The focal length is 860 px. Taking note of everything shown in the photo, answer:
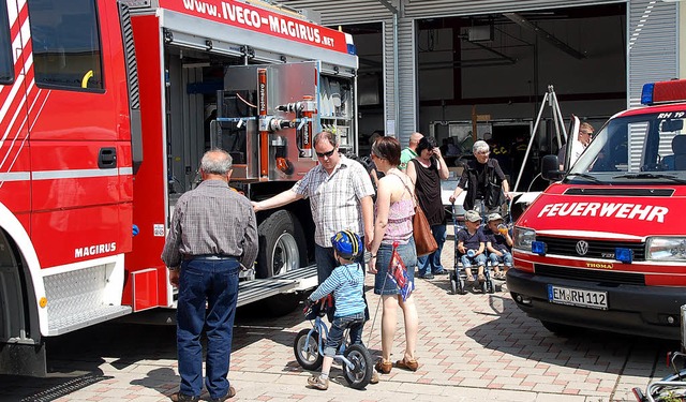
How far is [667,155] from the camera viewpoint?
7234 mm

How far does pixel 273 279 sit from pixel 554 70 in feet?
68.8

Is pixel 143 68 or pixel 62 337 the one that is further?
pixel 62 337

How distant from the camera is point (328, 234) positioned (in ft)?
21.8

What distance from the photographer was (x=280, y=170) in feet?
27.0

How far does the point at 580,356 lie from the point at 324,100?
3822 millimetres

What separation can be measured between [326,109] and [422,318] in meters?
2.43

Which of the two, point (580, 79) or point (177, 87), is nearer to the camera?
point (177, 87)

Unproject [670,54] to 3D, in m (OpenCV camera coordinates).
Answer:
(5.49, -2.46, 14.43)

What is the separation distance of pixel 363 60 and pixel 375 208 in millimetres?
19533

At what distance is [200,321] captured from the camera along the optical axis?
5.88 m

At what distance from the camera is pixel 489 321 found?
845 centimetres

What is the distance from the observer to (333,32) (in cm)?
976

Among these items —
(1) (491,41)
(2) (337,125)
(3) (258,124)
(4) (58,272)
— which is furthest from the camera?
(1) (491,41)

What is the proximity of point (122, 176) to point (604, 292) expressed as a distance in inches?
143

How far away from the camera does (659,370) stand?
21.4 feet

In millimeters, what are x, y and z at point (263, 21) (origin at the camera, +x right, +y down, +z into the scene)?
(-751, -1684, 8102)

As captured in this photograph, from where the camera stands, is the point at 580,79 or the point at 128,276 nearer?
the point at 128,276

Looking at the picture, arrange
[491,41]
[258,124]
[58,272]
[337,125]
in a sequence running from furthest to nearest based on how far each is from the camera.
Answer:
[491,41], [337,125], [258,124], [58,272]

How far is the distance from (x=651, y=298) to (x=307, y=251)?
3705 mm

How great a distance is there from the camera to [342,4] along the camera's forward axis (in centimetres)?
1673

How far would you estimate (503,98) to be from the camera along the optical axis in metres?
27.5

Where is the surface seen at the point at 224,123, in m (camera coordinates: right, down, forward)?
(-1.12, -0.73, 8.15)
